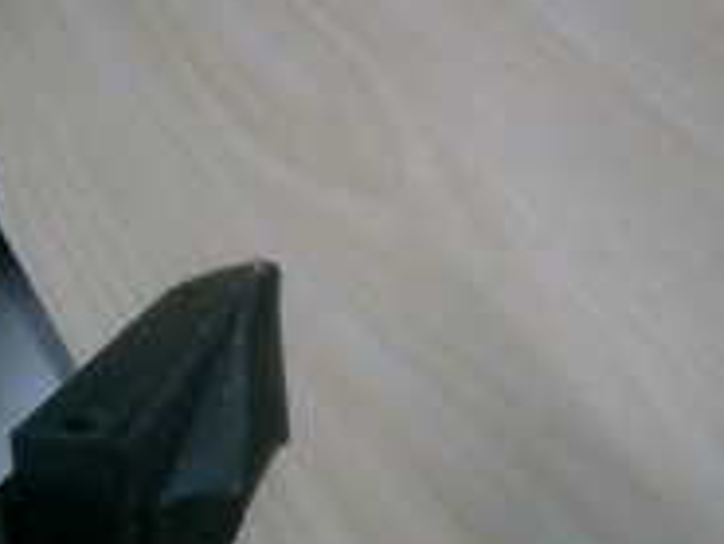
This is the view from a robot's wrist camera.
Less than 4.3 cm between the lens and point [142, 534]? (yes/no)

No.

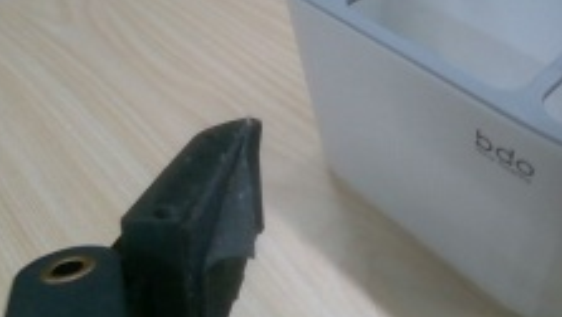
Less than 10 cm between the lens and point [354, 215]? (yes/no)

No.

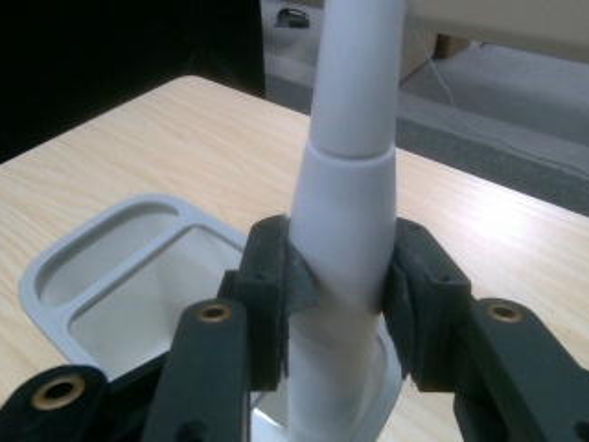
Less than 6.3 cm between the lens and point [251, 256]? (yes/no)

No.

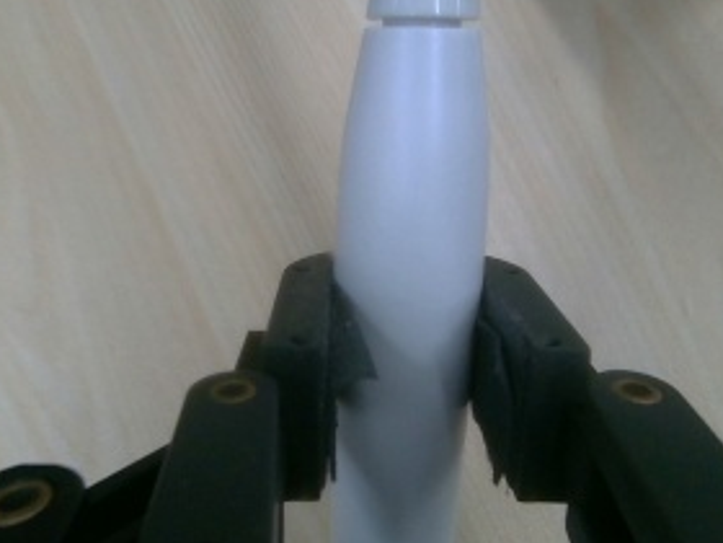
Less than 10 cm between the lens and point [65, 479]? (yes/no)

Yes.

